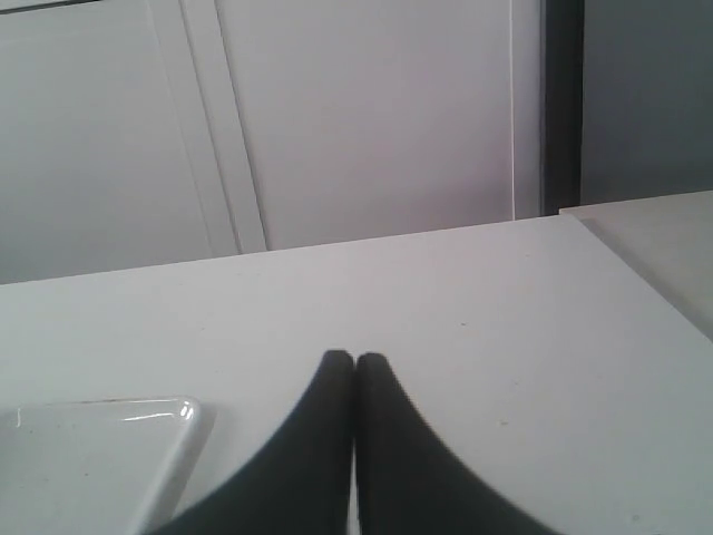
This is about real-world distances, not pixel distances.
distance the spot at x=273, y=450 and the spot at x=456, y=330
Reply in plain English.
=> roughly 17.8 inches
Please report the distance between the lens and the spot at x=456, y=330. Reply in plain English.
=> Looks like 20.1 inches.
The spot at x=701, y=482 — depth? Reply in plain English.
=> It's 12.6 inches away.
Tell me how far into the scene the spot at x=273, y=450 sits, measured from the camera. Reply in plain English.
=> Somewhere near 2.9 inches.
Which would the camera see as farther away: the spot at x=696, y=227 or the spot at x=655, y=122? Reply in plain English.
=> The spot at x=655, y=122 lies farther out.
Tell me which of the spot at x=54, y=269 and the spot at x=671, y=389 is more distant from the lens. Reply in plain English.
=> The spot at x=54, y=269 is the more distant one.
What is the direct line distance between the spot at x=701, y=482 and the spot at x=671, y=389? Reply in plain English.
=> Around 3.3 inches, point to point.
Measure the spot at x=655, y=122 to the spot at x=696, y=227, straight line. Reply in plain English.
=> Just about 8.8 inches.
